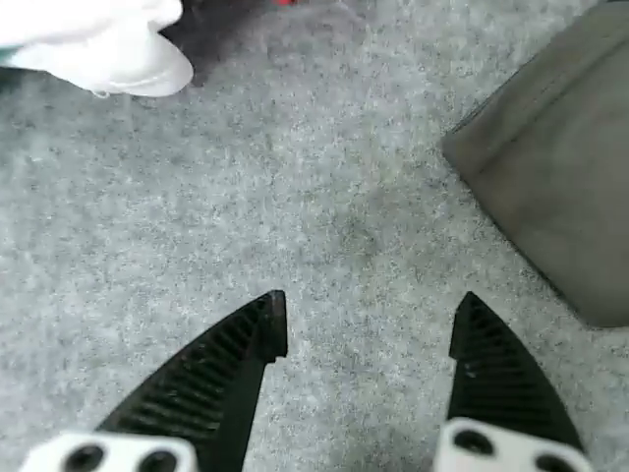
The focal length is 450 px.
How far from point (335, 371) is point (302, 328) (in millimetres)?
22

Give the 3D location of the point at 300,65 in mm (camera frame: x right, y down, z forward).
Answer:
(-1, -65, 176)

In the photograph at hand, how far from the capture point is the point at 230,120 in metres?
0.180

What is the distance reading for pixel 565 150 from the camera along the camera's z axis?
0.553 ft

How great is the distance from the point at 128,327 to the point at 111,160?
6.9 cm

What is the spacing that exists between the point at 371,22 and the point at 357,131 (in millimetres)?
41

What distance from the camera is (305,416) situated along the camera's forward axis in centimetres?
18.5

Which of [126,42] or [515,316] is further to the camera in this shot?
[515,316]

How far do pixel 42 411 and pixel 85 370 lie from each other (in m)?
0.023

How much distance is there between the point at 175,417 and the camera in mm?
83

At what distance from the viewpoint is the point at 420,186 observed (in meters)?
0.180

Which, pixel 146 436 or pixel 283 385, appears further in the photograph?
pixel 283 385

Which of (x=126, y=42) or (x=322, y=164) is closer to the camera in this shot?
(x=126, y=42)

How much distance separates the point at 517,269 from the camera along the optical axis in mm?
181

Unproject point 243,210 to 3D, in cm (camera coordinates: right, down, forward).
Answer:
(-2.4, -0.8, 18.2)

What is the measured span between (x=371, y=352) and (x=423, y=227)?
0.055 metres

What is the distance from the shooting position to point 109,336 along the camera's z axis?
18.6 cm

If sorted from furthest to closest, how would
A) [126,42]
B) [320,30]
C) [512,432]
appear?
1. [320,30]
2. [126,42]
3. [512,432]

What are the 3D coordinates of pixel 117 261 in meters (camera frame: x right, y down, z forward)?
(-0.077, 0.013, 0.185)

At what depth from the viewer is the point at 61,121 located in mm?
183

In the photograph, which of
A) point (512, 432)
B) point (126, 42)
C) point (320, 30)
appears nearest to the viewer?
point (512, 432)

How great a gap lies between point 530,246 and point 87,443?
0.539 ft

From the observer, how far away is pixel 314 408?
185 millimetres
